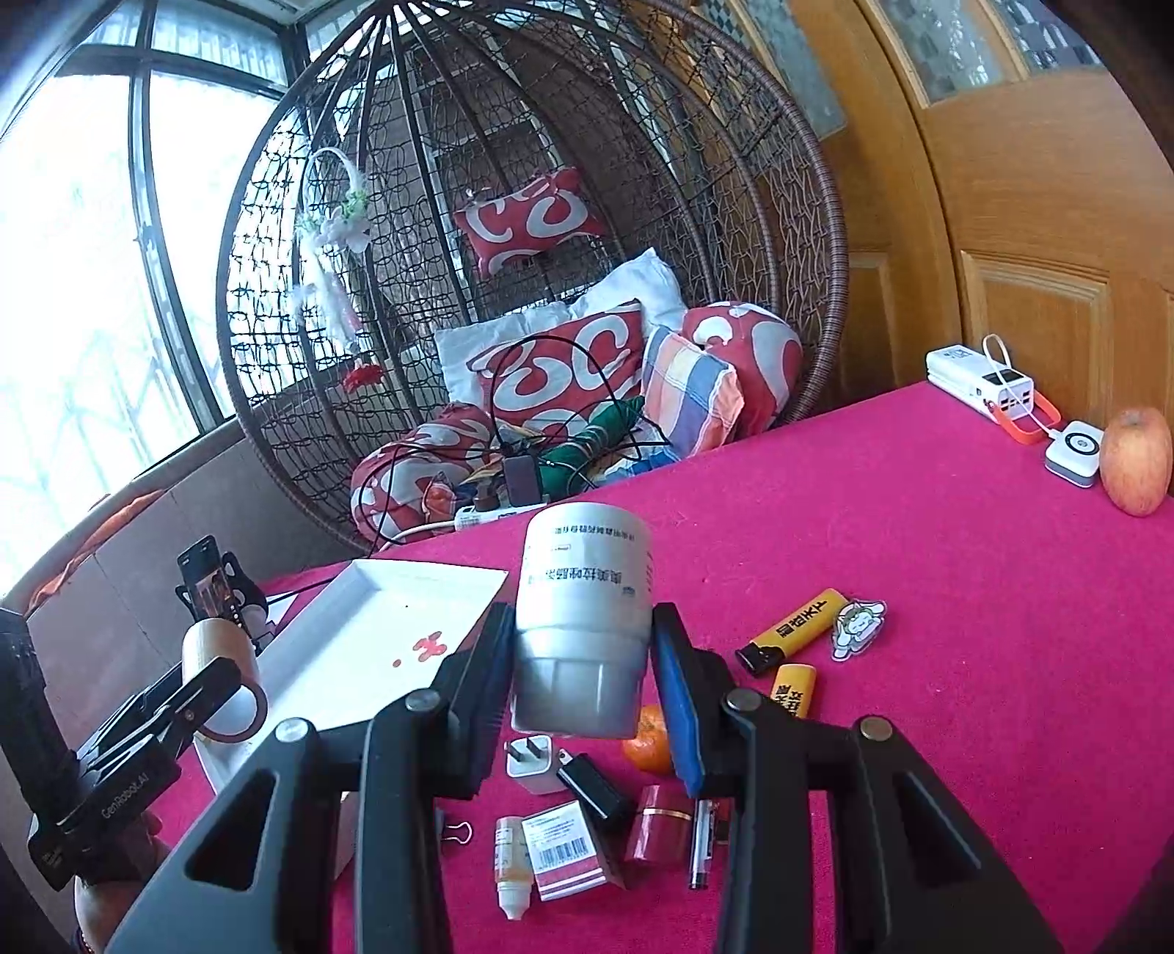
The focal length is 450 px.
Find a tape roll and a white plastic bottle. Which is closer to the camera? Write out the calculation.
Tape roll: at (216, 638), depth ≈ 16.9 cm
White plastic bottle: at (584, 624), depth ≈ 10.1 cm
Comparison: 10.1 < 16.9
Closer: white plastic bottle
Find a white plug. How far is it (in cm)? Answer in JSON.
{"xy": [533, 764], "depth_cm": 21.6}
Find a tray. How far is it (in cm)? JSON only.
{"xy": [367, 632], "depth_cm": 42.4}
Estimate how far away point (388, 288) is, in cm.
90.6
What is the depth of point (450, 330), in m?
0.981
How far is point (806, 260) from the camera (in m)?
0.527
